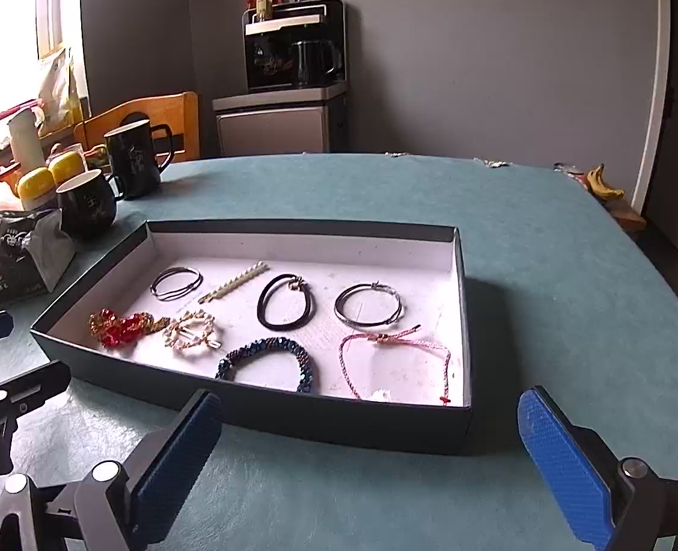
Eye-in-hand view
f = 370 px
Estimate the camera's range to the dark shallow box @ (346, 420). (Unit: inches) around 6.2 inches
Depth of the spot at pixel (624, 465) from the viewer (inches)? around 2.2 inches
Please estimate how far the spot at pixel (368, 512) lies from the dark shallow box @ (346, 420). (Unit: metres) around 0.045 metres
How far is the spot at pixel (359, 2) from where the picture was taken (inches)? around 44.6 inches
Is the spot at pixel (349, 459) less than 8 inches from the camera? yep
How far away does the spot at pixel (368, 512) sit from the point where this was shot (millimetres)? around 141 millimetres
